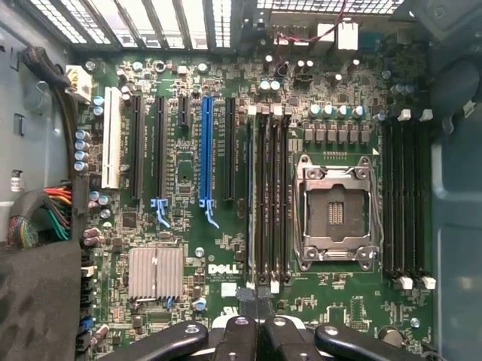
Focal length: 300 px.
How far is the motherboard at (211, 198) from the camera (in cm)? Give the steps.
True size ≈ 30.7 cm
Edge pixels: (89, 201), (428, 195)
Apparent size = √((428 - 89)² + (201 - 195)²) = 339 px
Distance from the camera = focal length · true size / apparent size = 300 · 30.7 / 339 = 27.2 cm
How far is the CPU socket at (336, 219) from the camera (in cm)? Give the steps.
True size ≈ 8.5 cm
Edge pixels: (336, 166), (336, 261)
Apparent size = 261 - 166 = 95 px
Distance from the camera = focal length · true size / apparent size = 300 · 8.5 / 95 = 26.8 cm
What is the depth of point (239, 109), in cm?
26.9
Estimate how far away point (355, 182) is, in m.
0.264
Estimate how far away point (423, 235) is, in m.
0.269
